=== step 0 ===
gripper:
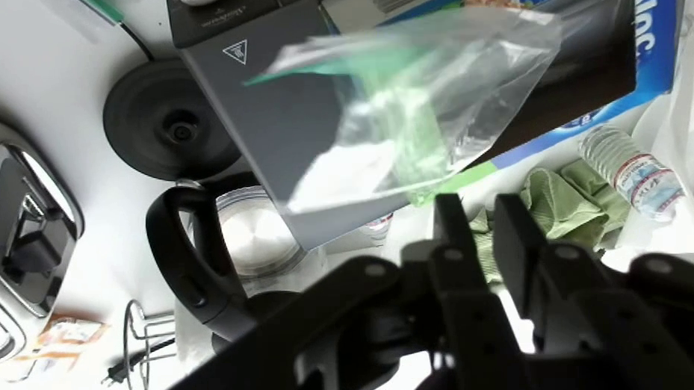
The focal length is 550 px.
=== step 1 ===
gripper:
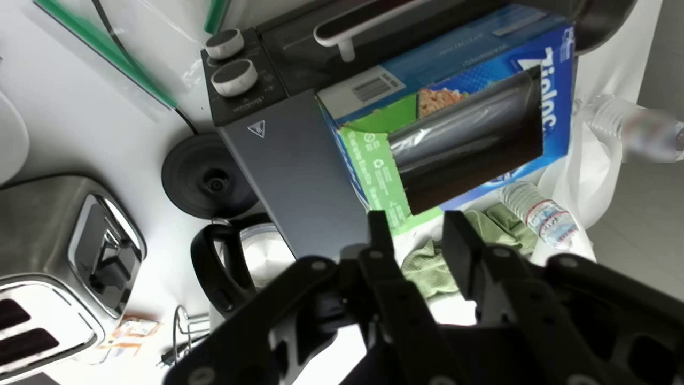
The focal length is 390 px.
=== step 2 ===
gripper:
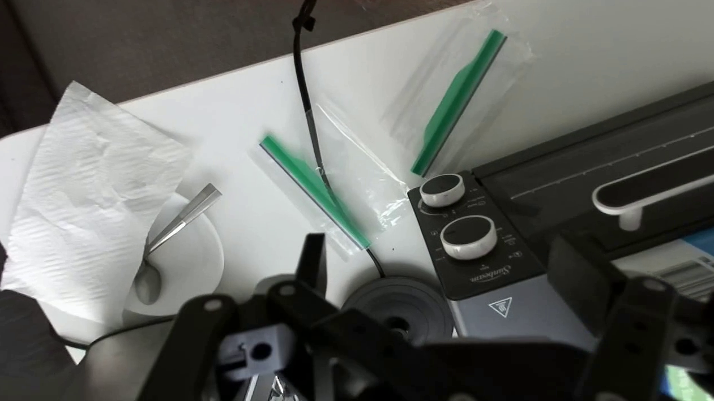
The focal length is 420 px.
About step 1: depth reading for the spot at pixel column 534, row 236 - 29.7 inches
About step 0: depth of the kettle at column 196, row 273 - 19.9 inches
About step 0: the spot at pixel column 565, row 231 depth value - 29.8 inches
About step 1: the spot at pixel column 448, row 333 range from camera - 3.7 inches
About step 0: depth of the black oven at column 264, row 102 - 14.8 inches
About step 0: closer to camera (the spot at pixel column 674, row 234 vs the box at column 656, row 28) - the box at column 656, row 28
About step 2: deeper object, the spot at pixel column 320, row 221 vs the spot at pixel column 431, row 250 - the spot at pixel column 320, row 221
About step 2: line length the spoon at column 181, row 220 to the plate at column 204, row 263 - 2.3 inches
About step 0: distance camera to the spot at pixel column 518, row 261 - 5.5 inches
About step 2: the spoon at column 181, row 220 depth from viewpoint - 18.8 inches
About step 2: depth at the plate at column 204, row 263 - 19.5 inches
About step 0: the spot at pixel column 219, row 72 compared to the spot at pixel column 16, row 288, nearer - the spot at pixel column 219, row 72
